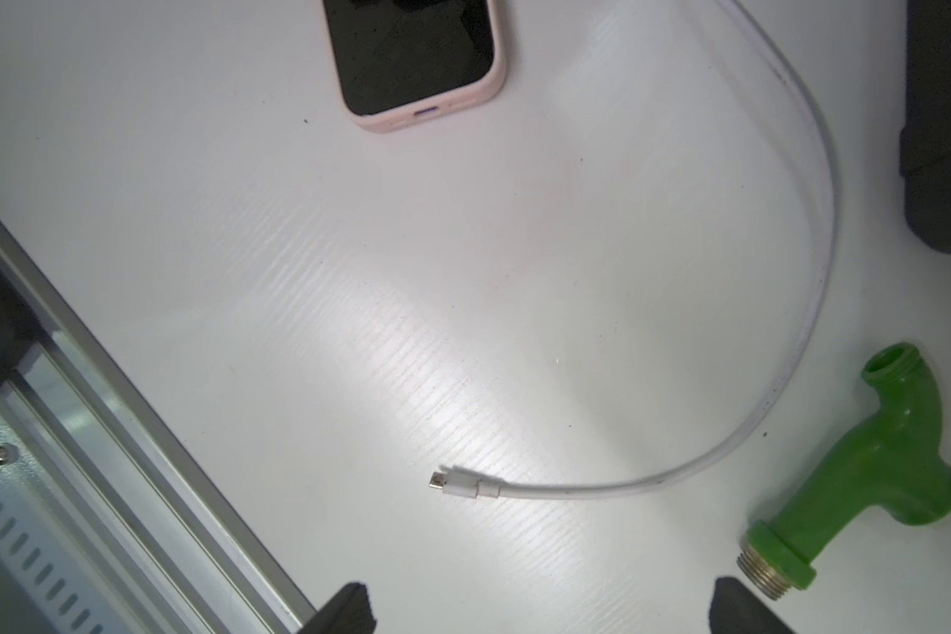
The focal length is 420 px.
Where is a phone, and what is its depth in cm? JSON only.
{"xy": [420, 53], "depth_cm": 18.0}
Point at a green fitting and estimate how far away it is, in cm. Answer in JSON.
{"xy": [885, 469], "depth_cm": 15.9}
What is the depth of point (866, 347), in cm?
17.3
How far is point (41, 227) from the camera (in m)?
0.224
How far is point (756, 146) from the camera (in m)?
0.171
